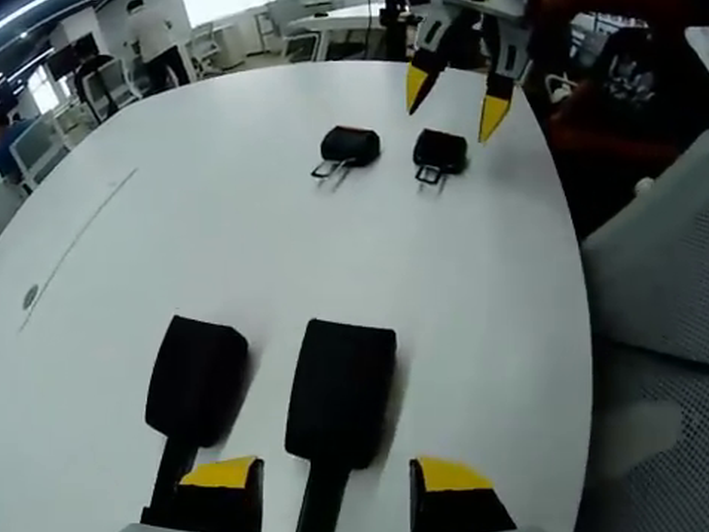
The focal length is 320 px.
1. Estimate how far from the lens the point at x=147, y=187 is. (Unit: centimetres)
33
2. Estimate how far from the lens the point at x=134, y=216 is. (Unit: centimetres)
30
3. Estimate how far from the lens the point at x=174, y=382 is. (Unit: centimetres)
15
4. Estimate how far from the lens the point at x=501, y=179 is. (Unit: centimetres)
28
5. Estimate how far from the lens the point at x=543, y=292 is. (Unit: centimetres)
20
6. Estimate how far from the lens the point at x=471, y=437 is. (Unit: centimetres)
15
